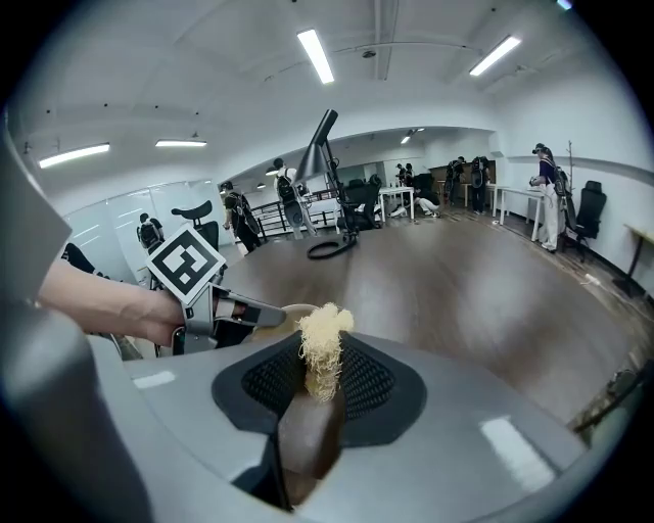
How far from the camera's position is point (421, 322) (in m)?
0.217

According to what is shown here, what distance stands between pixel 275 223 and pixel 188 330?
4544 mm

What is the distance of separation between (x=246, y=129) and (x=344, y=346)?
476.0cm

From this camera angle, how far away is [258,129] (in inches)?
116.96

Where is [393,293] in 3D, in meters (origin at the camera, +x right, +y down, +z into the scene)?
(0.141, 0.075, 0.297)

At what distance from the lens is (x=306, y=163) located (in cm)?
48.1

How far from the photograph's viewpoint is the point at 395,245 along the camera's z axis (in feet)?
1.676

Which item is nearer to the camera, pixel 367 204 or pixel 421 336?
pixel 421 336

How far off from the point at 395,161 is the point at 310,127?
2.785 m

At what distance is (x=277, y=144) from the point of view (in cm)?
320.7

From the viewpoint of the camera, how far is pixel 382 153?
4.039m

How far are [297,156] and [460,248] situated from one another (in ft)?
14.225

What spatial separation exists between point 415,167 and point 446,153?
102.1cm

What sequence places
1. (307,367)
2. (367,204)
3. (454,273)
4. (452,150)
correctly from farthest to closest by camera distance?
(452,150), (367,204), (454,273), (307,367)

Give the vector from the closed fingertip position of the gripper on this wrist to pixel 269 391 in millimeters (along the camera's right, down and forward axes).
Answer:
(-22, 17, -44)

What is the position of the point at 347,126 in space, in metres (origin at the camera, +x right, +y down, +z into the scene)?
(0.513, -2.938, 2.844)

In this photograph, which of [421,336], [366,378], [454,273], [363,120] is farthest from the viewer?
[363,120]

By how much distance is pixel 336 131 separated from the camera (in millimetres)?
2941

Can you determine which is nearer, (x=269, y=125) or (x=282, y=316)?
(x=282, y=316)

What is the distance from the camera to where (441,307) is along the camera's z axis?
22.9 centimetres

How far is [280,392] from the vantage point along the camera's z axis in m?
0.071

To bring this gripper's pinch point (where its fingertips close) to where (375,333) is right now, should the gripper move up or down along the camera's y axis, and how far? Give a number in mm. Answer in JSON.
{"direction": "down", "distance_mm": 68}

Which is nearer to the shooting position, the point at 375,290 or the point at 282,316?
the point at 282,316

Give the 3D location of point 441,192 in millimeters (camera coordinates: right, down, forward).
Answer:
(3545, -1961, 3845)

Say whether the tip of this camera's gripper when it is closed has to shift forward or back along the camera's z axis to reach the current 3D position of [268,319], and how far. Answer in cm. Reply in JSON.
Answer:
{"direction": "forward", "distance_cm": 9.2}

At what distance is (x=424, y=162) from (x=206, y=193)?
6705mm

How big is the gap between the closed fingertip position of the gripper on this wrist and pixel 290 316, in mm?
149
